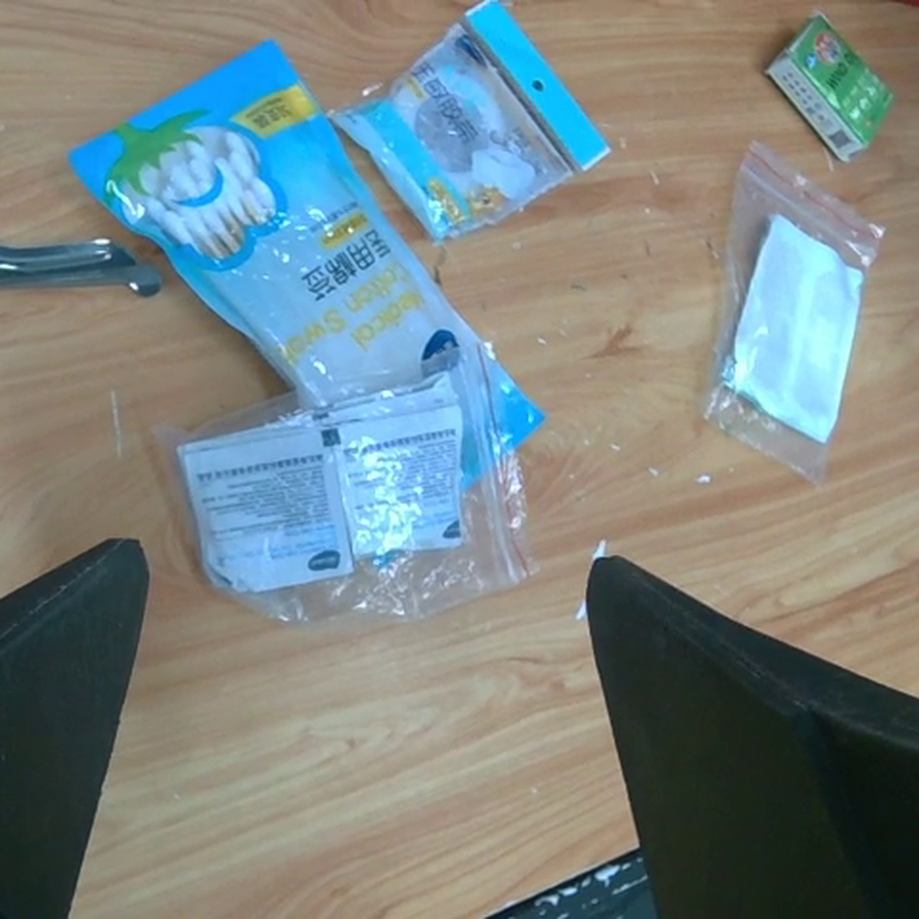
(1) Which is nearer in depth, the green box or the small blue-topped packet located at <477, 115>?
Solution: the small blue-topped packet
(2) how long the green box in real life
(in m)
Solution: roughly 0.059 m
(3) Find the depth of the blue cotton swab packet located at <297, 249>. (in m)
Solution: roughly 0.286 m
(4) the green box, width
(in m)
Solution: roughly 0.035 m
